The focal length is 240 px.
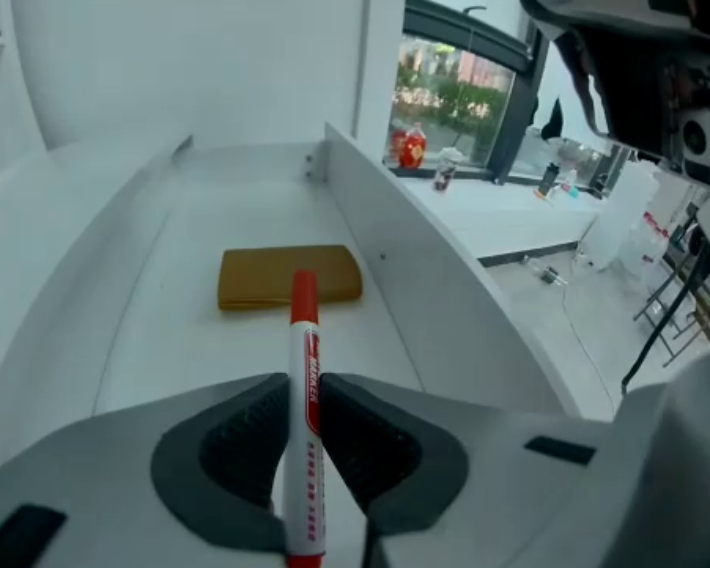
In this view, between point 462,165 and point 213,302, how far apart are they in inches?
54.73

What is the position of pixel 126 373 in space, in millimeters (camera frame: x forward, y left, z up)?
(145, 194, -88)

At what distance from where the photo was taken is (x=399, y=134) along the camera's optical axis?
0.97m

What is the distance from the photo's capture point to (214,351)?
185mm

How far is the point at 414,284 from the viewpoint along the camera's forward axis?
206 millimetres

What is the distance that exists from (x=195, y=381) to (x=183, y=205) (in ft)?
0.97

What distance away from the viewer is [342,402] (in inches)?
3.42

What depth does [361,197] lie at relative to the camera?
0.945 ft

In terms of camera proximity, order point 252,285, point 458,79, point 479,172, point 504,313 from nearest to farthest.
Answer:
1. point 504,313
2. point 252,285
3. point 458,79
4. point 479,172

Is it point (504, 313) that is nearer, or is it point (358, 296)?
point (504, 313)

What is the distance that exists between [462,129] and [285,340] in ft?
4.38

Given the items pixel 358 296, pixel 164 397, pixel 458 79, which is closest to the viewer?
pixel 164 397

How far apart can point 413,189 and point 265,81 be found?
2.396 ft

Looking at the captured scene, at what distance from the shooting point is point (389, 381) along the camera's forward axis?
208 mm

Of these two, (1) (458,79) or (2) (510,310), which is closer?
(2) (510,310)

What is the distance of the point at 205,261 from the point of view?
0.808 ft

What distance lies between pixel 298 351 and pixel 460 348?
0.11 m

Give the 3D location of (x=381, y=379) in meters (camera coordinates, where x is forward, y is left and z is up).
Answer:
(0.208, -0.025, -0.084)

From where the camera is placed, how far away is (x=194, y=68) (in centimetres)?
30.0

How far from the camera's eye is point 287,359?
0.650 ft

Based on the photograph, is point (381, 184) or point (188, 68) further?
point (188, 68)

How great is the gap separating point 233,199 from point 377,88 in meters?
0.47

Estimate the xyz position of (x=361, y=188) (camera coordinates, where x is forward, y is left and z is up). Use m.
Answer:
(0.284, -0.011, 0.119)
